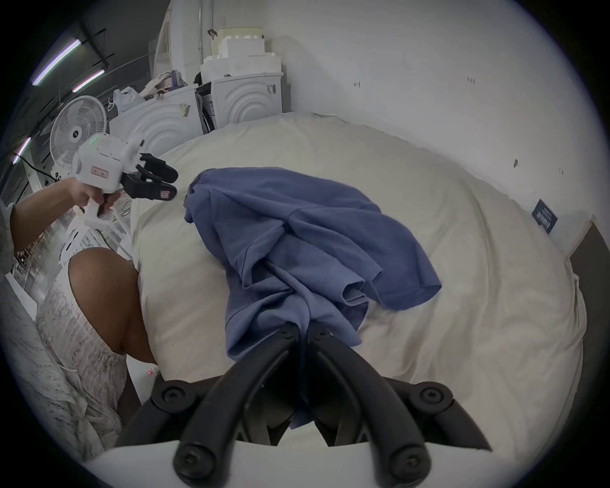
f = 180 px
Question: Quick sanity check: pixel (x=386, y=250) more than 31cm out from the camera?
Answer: no

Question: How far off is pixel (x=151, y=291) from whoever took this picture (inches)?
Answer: 8.6in

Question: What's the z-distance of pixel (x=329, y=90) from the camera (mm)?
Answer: 940mm

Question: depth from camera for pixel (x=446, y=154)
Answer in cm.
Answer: 67.2cm

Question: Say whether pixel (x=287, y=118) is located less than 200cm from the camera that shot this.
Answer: yes

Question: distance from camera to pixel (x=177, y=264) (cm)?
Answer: 25.2cm

